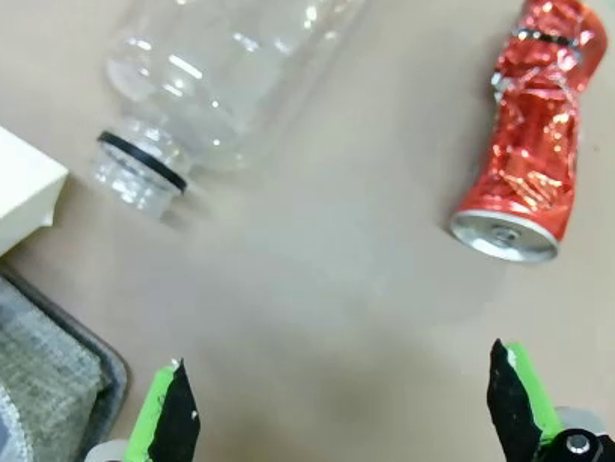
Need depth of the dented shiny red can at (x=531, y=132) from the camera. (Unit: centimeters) Roughly 23.0 centimeters.
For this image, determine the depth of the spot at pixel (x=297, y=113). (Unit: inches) That's 10.3 inches.
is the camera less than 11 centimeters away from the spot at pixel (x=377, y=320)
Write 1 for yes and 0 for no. 0
